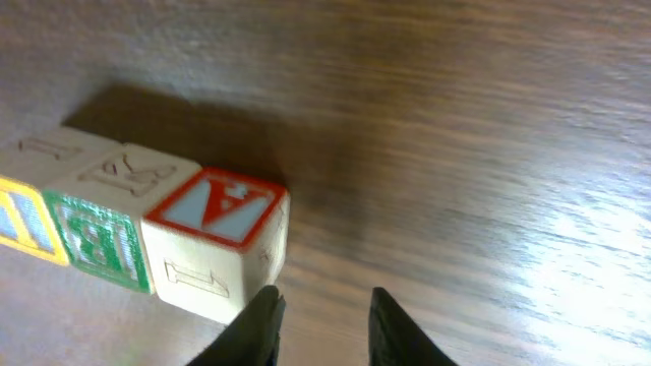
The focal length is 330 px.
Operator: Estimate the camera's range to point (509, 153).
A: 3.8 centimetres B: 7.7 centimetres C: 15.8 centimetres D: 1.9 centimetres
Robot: B
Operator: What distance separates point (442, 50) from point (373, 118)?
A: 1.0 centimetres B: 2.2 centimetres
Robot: B
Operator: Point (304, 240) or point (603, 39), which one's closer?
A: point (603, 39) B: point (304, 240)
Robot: A
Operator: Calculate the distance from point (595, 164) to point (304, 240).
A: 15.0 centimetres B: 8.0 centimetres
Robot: B
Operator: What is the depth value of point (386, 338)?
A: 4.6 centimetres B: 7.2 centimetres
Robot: B
